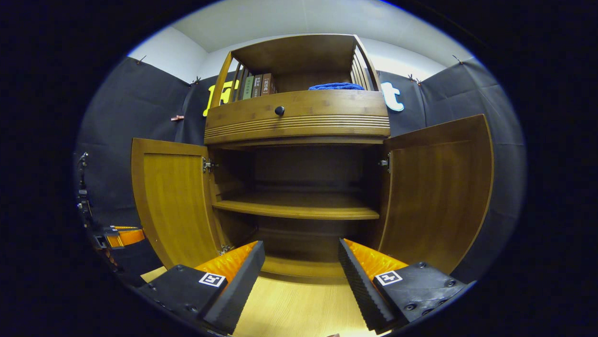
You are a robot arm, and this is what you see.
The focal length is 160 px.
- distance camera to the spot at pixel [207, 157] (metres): 0.134
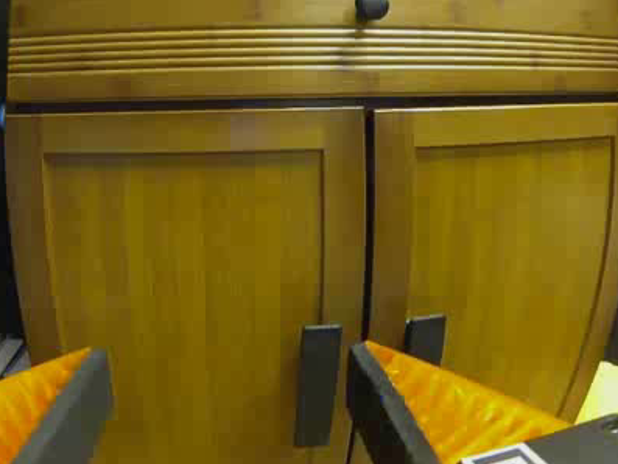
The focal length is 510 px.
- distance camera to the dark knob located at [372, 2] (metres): 0.329
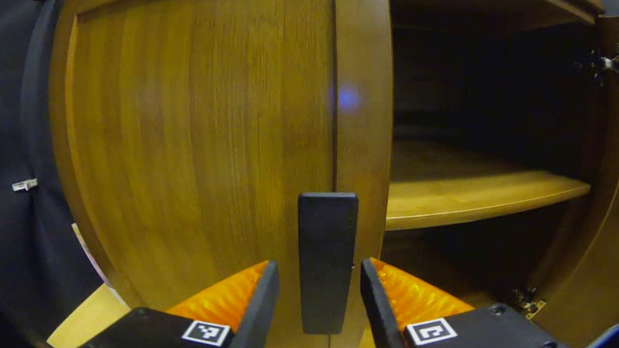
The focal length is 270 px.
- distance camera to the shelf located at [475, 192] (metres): 0.221
